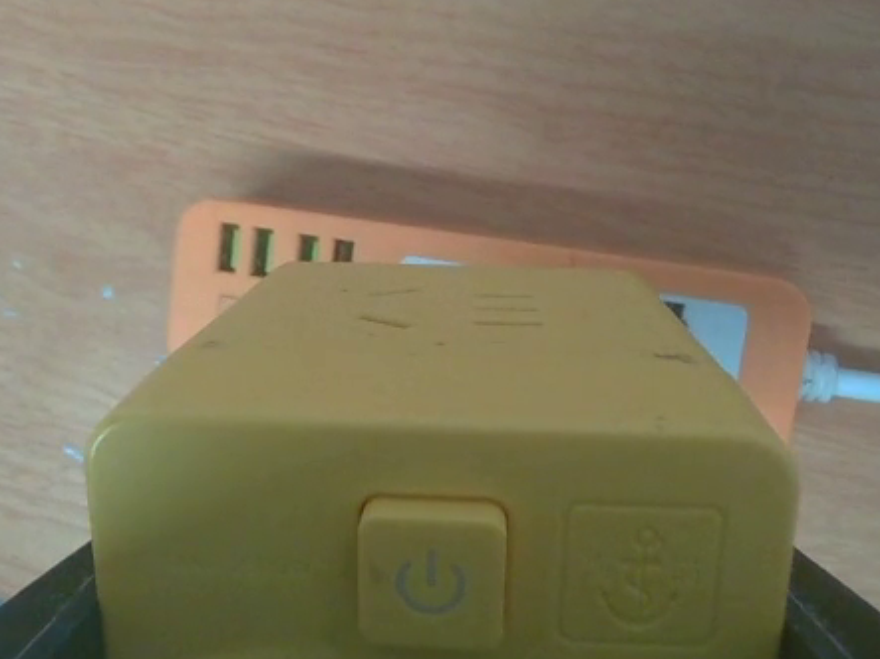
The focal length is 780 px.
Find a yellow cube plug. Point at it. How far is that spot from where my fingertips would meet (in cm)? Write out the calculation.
Where the fingertips would meet: pixel (436, 546), depth ≈ 9.5 cm
Yellow cube plug: pixel (438, 477), depth ≈ 7.0 cm
Forward = object depth - fingertip depth = 7.0 - 9.5 = -2.5 cm
Right of the fingertips ≈ 0.0 cm
Down from the fingertips ≈ -1.5 cm
Distance = √(forward² + right² + down²) = √((-2.5)² + 0.0² + (-1.5)²) = 2.9 cm
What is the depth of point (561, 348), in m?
0.092
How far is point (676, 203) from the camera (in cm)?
21.0
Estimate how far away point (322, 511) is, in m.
0.071
